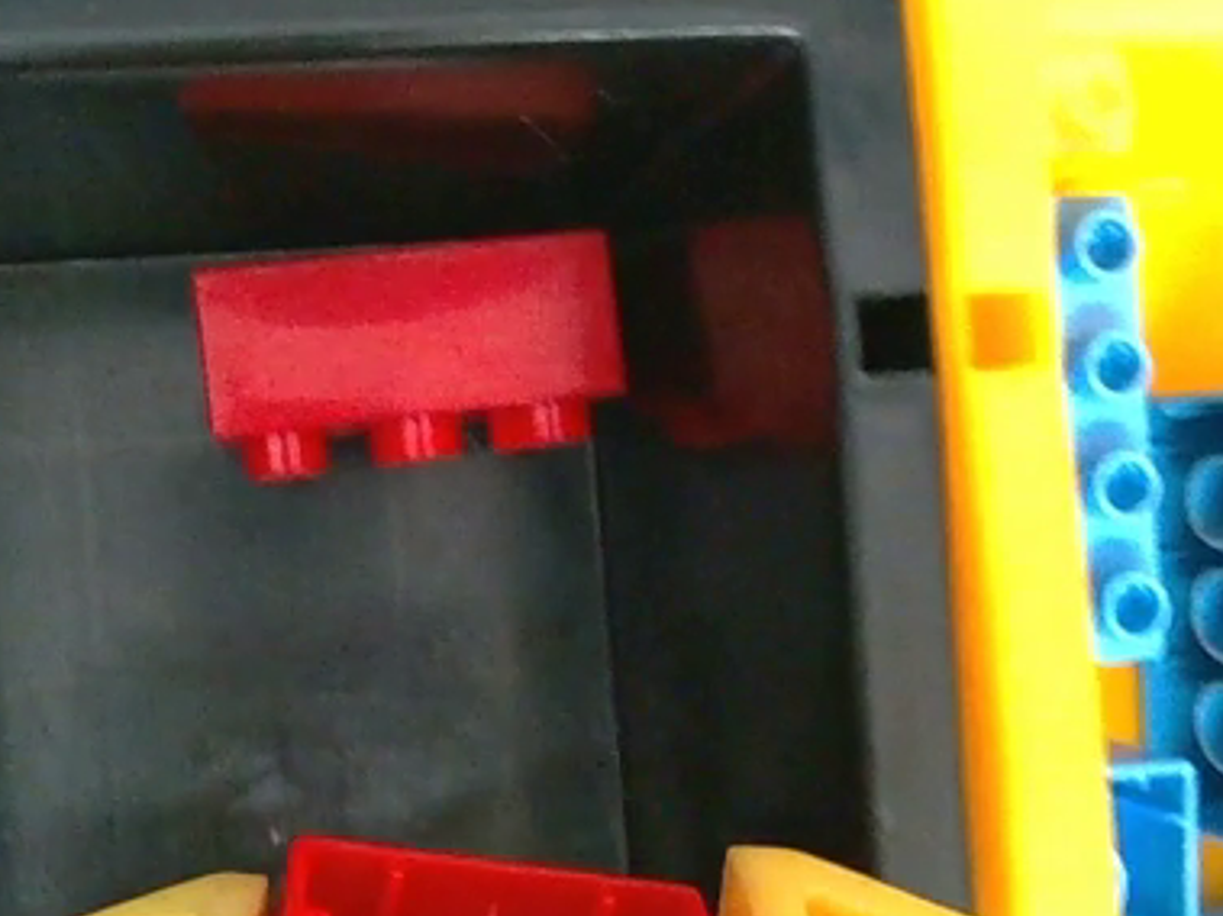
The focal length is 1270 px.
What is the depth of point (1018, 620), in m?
0.105
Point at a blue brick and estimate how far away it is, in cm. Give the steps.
Position in the image: (1095, 227)
Endpoints: (1091, 199), (1137, 658)
Span in pixels = √((1137 − 1091)² + (658 − 199)²) = 461 px
Physical span ≈ 6.1 cm
Depth = focal length × physical span ÷ span in pixels = 1270 × 6.1 ÷ 461 = 16.8 cm
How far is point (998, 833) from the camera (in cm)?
10.6
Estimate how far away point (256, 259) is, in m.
0.172
